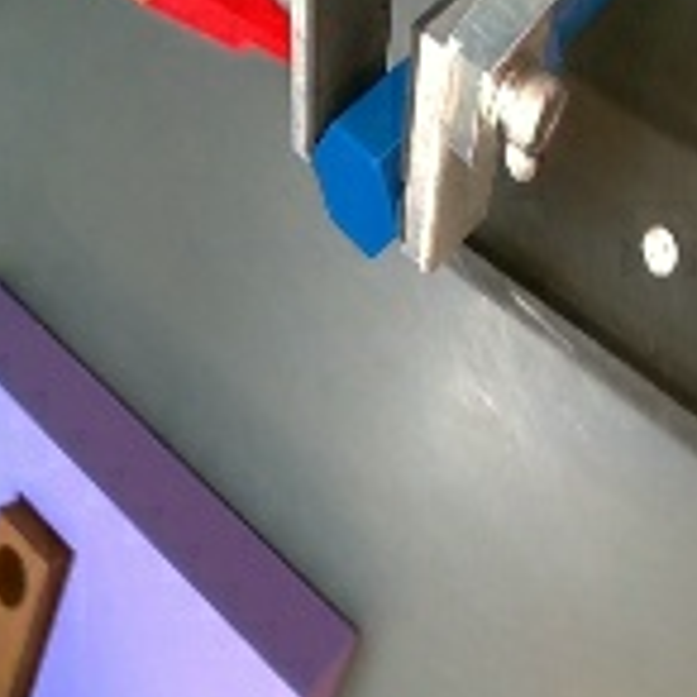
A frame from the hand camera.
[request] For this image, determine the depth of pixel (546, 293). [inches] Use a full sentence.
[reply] Along the camera's viewing axis, pixel (546, 293) is 9.4 inches out.
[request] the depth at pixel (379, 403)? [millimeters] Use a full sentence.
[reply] The depth of pixel (379, 403) is 293 millimeters.
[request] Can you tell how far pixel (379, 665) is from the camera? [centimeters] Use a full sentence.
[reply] Along the camera's viewing axis, pixel (379, 665) is 30.0 centimeters out.
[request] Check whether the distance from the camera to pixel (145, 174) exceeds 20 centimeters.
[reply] yes
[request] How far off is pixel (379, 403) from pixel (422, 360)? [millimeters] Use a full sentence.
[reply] Going straight from pixel (422, 360) to pixel (379, 403) covers 22 millimeters.
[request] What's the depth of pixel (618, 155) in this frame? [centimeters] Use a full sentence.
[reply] The camera sees pixel (618, 155) at a depth of 24.8 centimeters.
